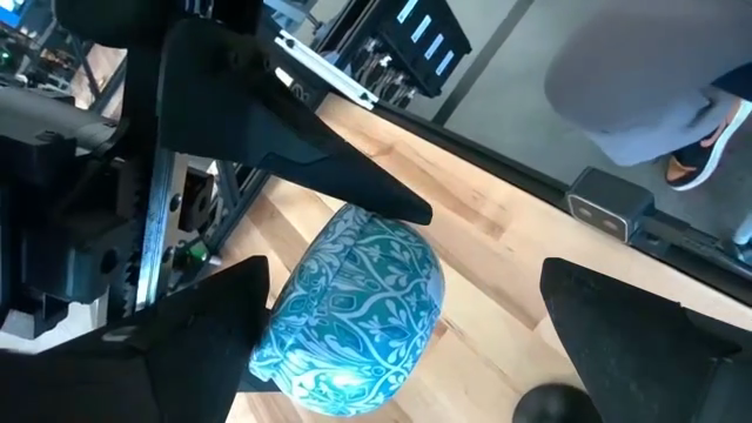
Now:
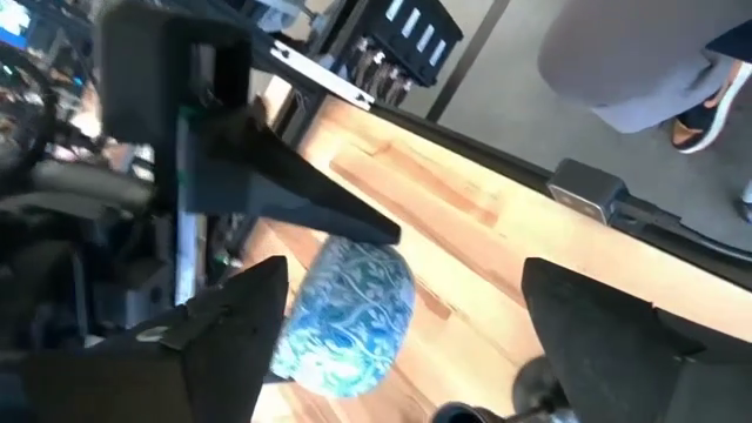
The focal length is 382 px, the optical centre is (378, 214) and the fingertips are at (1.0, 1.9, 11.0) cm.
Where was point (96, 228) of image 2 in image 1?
[35, 159]
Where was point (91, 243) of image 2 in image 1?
[26, 180]
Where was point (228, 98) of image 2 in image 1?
[231, 22]
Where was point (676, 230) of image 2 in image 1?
[707, 253]
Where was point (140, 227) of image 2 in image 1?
[96, 167]
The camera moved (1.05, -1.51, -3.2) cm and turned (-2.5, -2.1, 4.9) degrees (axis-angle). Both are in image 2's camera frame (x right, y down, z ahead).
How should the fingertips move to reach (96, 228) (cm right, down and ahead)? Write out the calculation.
Same point in image 1: (35, 159)
Lens distortion: small
Without the rotation = (35, 159) rotated by (2.5, 2.1, -4.9) degrees = (54, 172)
Parallax in y = 172 - 228 = -56 px
Pixels from centre = 172 - 214 = -42 px
Depth = (focal length * move down - pixels from centre * move ahead) / parallax = (382 * (-1.51) - (-42) * (-3.2)) / (-56) = (-576.82 - 134.4) / (-56) = -711.22 / (-56) = 12.7 cm
Right of the camera = (x - centre x) * depth / focal length = (96 - 378) * 12.7 / 382 = -9.4 cm
Down from the camera = (y - centre y) * depth / focal length = (228 - 214) * 12.7 / 382 = 0.5 cm
From the fingertips = (right, down, depth) - fingertips = (-9.4, 0.5, 12.7) - (1.0, 1.9, 11.0) = (-10.4, -1.4, 1.7) cm
Between the fingers? no
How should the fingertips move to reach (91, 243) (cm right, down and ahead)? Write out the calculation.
Same point in image 1: (26, 180)
Lens distortion: small
Without the rotation = (26, 180) rotated by (2.5, 2.1, -4.9) degrees = (48, 193)
Parallax in y = 193 - 243 = -50 px
Pixels from centre = 193 - 214 = -21 px
Depth = (focal length * move down - pixels from centre * move ahead) / parallax = (382 * (-1.51) - (-21) * (-3.2)) / (-50) = (-576.82 - 67.2) / (-50) = -644.02 / (-50) = 12.9 cm
Right of the camera: about -9.9 cm
Down from the camera: about 1.0 cm
From the fingertips = (right, down, depth) - fingertips = (-9.9, 1.0, 12.9) - (1.0, 1.9, 11.0) = (-10.9, -0.9, 1.9) cm
Between the fingers? no
